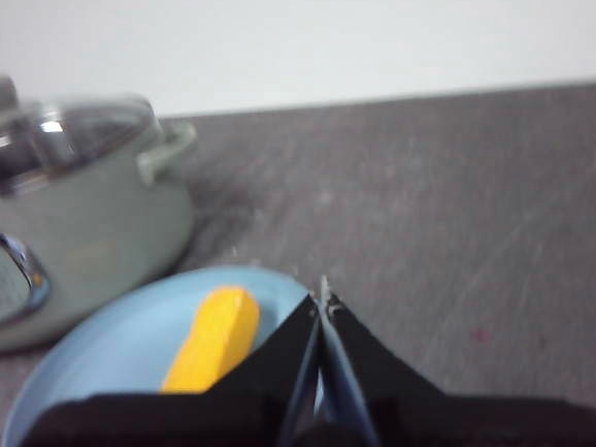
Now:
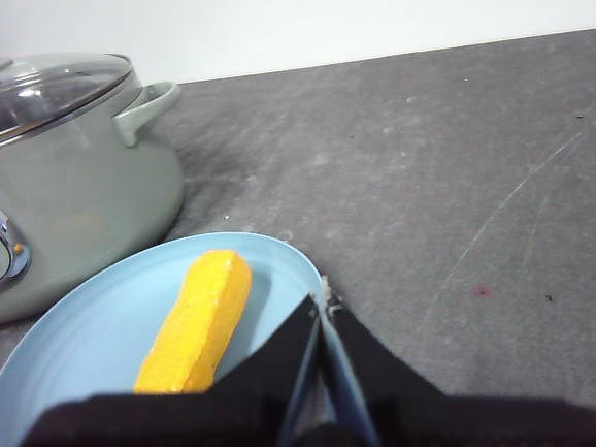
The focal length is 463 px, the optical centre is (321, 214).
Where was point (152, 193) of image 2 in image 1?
[165, 228]
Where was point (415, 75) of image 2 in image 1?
[417, 118]
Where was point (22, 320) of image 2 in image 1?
[33, 348]
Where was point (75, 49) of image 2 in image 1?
[90, 80]
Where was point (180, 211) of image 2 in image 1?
[190, 243]
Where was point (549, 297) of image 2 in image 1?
[542, 342]
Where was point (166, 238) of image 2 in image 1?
[176, 270]
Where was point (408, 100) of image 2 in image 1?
[411, 142]
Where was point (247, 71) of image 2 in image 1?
[256, 107]
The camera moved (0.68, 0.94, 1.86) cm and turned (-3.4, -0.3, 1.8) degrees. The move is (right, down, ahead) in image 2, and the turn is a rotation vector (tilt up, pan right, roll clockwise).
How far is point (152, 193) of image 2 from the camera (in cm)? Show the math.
Match in image 1: (165, 228)
Lens distortion: small
With the camera's turn undone = (165, 228) rotated by (3.4, 0.3, -1.8) degrees = (168, 205)
Disparity in x = 168 − 152 = 16 px
Pixels from centre = 168 − 321 = -153 px
Depth = (focal length × move right − pixels from centre × move ahead) / disparity = (463 × 0.68 − (-153) × 1.86) / 16 = (314.84 − (-284.58)) / 16 = 599.42 / 16 = 37.5 cm
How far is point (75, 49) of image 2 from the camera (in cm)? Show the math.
Match in image 1: (90, 80)
Lens distortion: small
With the camera's turn undone = (90, 80) rotated by (3.4, 0.3, -1.8) degrees = (84, 58)
Disparity in x = 84 − 75 = 9 px, too small to triangulate
Depth by eye ≈ 84.8 cm
